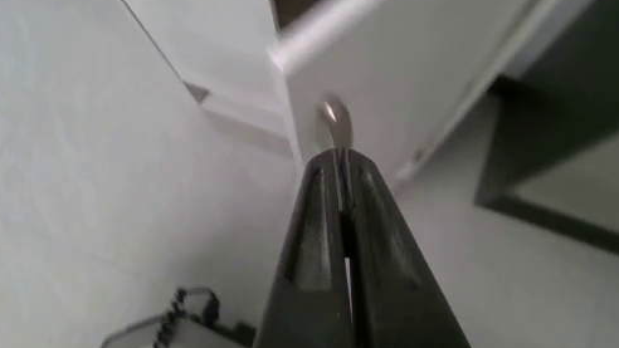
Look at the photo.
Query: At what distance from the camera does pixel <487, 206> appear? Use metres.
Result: 0.913 m
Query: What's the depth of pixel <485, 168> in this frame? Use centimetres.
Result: 94.0 cm
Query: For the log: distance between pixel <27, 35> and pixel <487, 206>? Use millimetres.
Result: 1254 mm
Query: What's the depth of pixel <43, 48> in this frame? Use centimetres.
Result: 109.7 cm
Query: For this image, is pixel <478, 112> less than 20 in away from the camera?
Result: no
